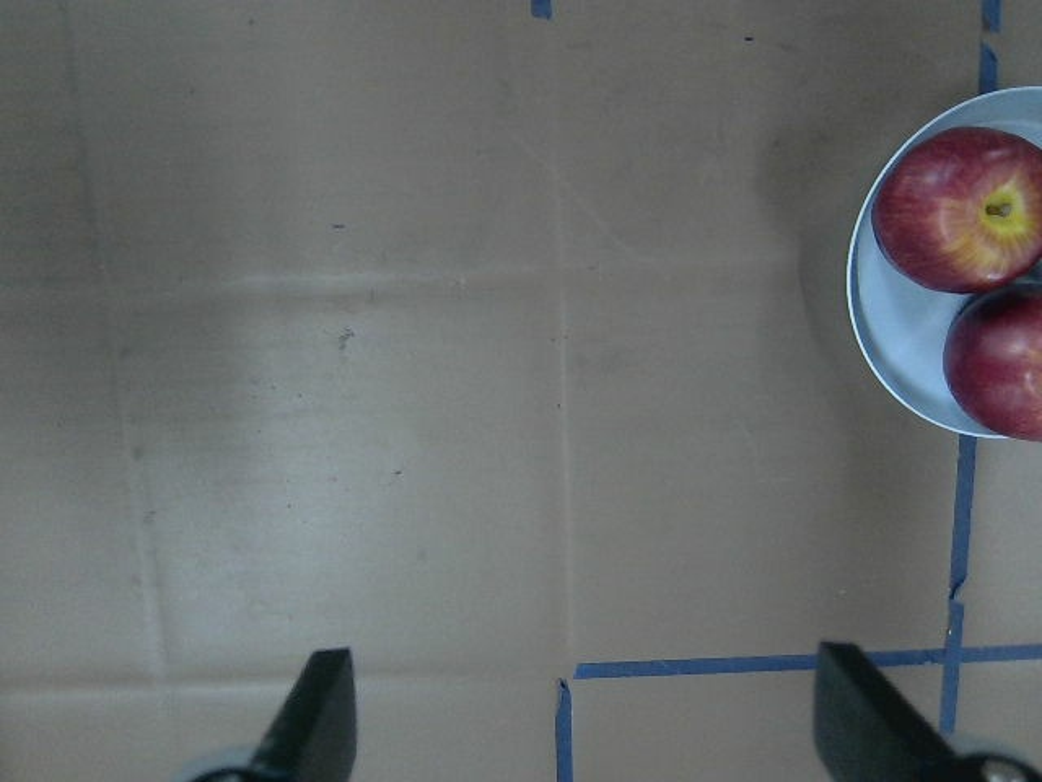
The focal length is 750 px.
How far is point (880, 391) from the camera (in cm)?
42.7
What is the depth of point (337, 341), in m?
0.420
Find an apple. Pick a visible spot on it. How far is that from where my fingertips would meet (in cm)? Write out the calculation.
Where the fingertips would meet: at (581, 669), depth: about 16.0 cm
Apple: at (956, 210), depth: about 34.3 cm
Forward = object depth - fingertip depth = 34.3 - 16.0 = 18.3 cm
Right of the fingertips: about 18.4 cm
Down from the fingertips: about -14.0 cm
Distance = sqrt(forward^2 + right^2 + down^2) = sqrt(18.3^2 + 18.4^2 + (-14.0)^2) = 29.5 cm
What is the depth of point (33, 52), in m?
0.393
